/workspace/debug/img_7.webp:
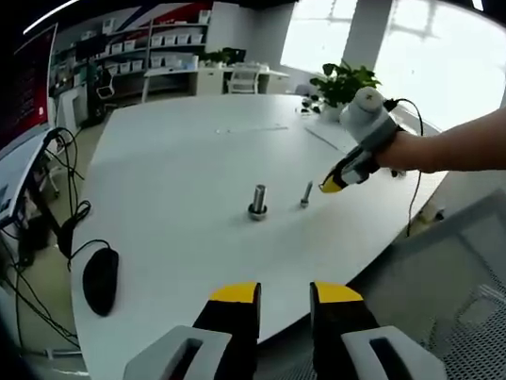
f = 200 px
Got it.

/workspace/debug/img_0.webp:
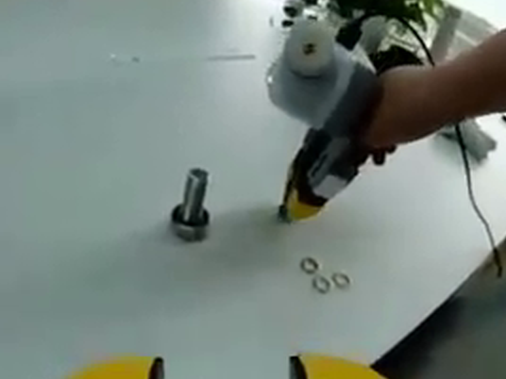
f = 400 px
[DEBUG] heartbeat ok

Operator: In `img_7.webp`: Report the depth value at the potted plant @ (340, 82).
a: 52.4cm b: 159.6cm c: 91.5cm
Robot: c
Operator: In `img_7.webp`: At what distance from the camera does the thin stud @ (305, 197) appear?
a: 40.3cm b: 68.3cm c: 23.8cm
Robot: a
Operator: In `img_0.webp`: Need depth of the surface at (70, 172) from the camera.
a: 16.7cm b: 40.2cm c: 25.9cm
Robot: b
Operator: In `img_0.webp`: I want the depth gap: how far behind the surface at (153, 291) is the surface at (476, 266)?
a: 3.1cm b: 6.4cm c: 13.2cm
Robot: c
